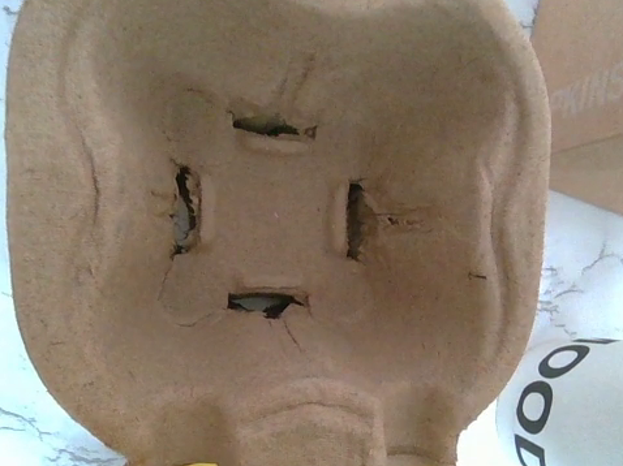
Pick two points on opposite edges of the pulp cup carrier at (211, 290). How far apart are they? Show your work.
Real size ≈ 10.4 cm
Opposite edges: (13, 290), (537, 290)
Size in pixels = 537 − 13 = 524 px
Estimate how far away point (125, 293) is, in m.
0.099
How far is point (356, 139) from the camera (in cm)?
13.9
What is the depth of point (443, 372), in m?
0.118
